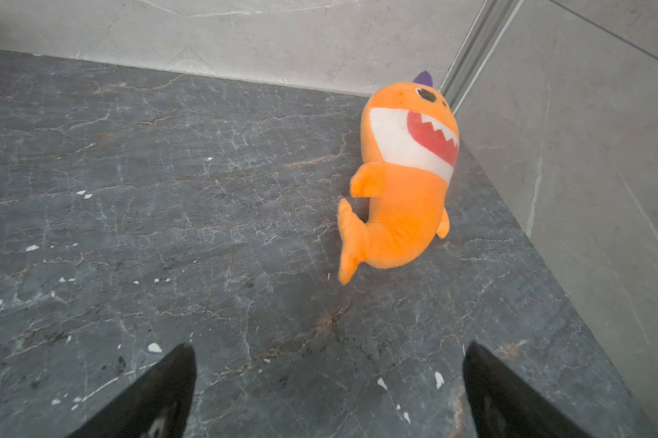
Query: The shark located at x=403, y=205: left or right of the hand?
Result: right
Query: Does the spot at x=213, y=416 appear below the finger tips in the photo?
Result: yes
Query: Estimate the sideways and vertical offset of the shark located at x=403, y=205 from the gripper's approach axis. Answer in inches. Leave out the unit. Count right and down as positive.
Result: [2.6, 1.1]
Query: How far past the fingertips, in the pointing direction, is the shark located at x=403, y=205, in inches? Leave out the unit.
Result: 6.1
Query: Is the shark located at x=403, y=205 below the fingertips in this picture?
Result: no
